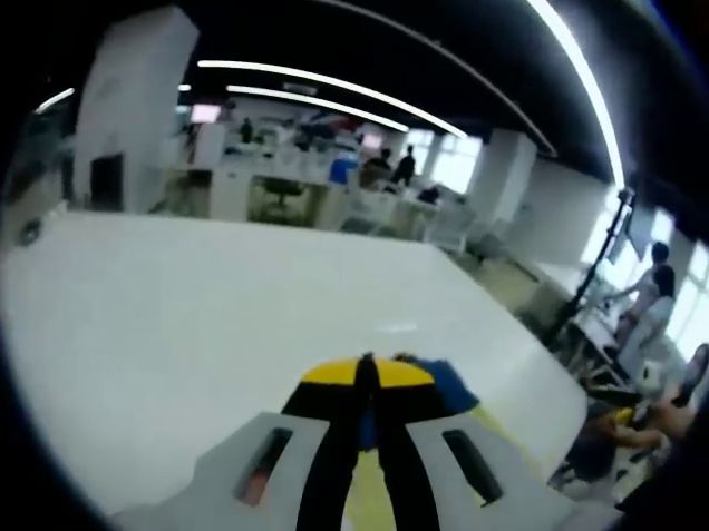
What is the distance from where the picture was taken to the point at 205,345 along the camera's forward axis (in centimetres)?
38.5

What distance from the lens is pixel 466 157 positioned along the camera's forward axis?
181.14 inches

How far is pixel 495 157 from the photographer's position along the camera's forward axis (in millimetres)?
3578

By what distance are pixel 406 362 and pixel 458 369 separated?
150mm

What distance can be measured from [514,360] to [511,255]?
4.890 metres

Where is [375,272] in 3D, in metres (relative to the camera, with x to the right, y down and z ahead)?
(0.074, 0.024, 0.850)

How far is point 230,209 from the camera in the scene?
201.3 cm

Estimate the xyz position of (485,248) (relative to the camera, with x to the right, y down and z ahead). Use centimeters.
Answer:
(196.1, -24.4, 316.9)

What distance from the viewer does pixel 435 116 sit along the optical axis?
4.631m

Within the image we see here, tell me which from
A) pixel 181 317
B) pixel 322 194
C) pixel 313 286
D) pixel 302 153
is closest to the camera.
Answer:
pixel 181 317

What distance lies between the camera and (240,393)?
330 millimetres

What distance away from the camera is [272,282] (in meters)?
0.635

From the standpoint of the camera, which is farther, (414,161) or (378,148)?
(378,148)

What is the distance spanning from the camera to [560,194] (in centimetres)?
331.0

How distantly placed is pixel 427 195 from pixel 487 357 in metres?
2.757

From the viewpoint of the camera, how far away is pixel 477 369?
522mm

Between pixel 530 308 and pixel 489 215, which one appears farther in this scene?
pixel 489 215

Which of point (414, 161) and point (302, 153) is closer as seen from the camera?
point (302, 153)

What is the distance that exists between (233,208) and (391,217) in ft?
5.534

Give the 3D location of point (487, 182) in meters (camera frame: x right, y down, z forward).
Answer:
(2.524, -1.586, 3.798)

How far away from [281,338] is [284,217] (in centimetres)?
283.3

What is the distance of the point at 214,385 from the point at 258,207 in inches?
124.64

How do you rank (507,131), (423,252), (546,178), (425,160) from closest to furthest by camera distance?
(423,252) → (507,131) → (546,178) → (425,160)
